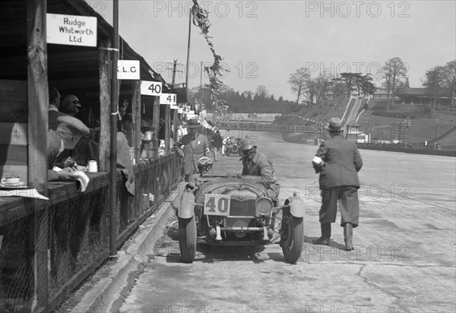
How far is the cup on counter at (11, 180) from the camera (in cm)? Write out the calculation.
Edges: (0, 180), (20, 180)
Real size ≈ 15.2 cm
Size in the image = 20 - 0 = 20 px
Focal length ≈ 610 px
Distance = focal length · real size / size in the image = 610 · 15.2 / 20 = 463.6 cm
